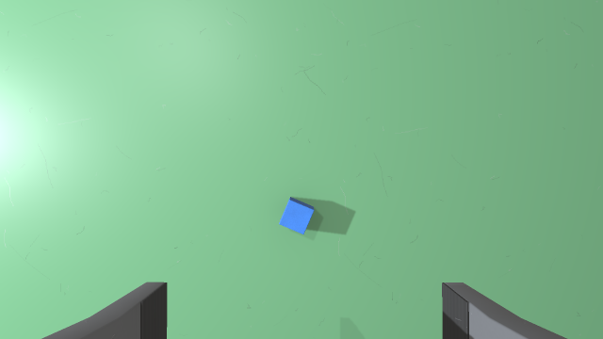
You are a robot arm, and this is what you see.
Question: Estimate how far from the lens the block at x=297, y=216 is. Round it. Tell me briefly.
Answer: Estimated at 0.32 m.

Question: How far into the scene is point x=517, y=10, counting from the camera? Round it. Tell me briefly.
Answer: About 0.35 m.

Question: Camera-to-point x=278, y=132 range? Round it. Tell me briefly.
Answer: I'd say 0.35 m.

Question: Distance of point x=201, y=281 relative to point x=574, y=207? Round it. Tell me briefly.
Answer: Estimated: 0.40 m.

